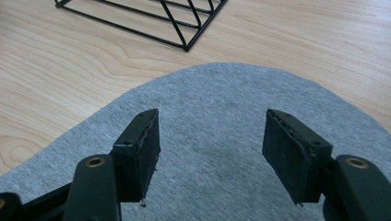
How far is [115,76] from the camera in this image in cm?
18.8

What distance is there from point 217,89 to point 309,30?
0.129 metres

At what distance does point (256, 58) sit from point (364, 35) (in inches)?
4.60

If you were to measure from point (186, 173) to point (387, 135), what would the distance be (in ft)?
0.460

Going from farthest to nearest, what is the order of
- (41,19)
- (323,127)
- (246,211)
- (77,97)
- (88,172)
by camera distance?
(41,19)
(77,97)
(323,127)
(246,211)
(88,172)

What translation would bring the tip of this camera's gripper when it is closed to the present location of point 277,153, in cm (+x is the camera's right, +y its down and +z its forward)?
(2.7, 1.2, -2.6)

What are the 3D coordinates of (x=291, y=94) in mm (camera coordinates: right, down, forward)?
(78, -13, 161)

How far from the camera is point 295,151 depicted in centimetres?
7.4

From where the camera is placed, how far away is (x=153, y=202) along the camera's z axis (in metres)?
0.127

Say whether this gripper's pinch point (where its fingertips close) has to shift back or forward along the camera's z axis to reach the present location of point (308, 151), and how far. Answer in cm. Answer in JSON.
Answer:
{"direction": "back", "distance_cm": 4.5}

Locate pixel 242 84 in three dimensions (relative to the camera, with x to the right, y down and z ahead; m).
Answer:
(0.040, -0.022, 0.170)

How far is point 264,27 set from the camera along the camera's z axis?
216 millimetres

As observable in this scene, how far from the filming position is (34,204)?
2.31 inches

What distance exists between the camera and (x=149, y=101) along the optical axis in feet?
0.535

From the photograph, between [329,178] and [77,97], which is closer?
[329,178]

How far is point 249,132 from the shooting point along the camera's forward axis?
0.483 feet

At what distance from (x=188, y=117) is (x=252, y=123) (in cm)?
4.9

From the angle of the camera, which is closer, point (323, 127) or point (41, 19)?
point (323, 127)

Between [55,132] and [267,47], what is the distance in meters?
0.206

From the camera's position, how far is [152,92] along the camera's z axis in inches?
6.54

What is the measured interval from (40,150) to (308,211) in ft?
0.627

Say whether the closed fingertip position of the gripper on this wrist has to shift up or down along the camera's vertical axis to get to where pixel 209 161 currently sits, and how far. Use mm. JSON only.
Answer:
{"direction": "down", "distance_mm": 29}

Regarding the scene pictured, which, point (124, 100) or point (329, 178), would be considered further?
point (124, 100)

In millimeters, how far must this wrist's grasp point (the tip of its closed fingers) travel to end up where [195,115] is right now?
45

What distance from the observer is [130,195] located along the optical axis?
0.233 feet

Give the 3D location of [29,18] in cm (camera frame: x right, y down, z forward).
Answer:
(-20.3, -11.2, 24.4)

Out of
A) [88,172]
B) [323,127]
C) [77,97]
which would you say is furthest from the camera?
[77,97]
